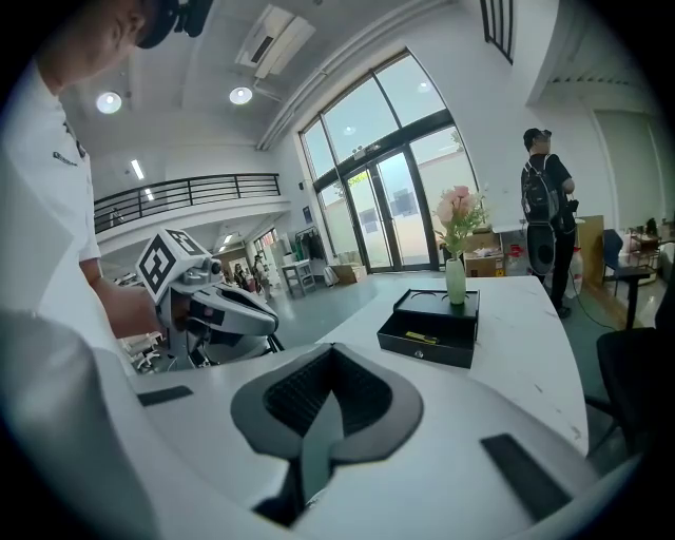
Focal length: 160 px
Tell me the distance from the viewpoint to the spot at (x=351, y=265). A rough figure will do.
3.7 meters
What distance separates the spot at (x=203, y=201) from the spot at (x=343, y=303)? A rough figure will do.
4.1 meters
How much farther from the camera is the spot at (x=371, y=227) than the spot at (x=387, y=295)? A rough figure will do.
2.8 meters
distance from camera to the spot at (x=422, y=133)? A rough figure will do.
2.2 meters
